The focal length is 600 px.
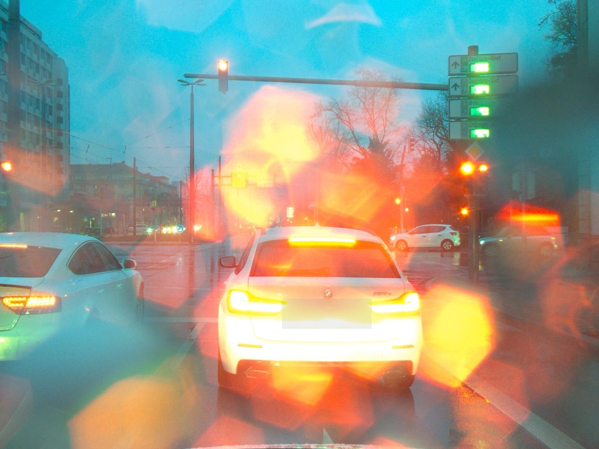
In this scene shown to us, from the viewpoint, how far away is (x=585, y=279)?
15873 mm

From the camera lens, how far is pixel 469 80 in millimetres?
16422

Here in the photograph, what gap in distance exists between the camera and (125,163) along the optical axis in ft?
156

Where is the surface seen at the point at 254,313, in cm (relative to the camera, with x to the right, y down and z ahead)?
(-36, 68, 485)

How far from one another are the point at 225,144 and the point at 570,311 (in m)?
60.6

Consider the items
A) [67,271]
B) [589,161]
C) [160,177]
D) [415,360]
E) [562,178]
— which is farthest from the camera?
[160,177]

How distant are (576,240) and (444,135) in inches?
169

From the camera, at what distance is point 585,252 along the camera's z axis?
15.8m

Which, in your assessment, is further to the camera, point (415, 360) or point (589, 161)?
point (589, 161)

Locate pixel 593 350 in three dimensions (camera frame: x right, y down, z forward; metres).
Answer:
(3.77, 1.53, 7.87)

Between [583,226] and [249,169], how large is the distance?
52.7 meters

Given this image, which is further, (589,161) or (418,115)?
(589,161)

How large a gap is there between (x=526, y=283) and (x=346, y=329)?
1240 cm

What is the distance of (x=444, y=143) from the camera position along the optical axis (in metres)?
16.6

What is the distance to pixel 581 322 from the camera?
9230 millimetres

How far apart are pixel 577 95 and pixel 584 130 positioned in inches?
127

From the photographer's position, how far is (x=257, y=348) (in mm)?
4551

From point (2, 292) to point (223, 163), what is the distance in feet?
212

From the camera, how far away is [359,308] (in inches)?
192

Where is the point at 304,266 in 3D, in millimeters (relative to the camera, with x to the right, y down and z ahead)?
(42, 330, 4940)

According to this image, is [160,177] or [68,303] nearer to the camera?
[68,303]

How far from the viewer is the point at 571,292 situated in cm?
1302

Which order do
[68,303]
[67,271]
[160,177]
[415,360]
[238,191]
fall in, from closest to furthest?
1. [415,360]
2. [68,303]
3. [67,271]
4. [160,177]
5. [238,191]
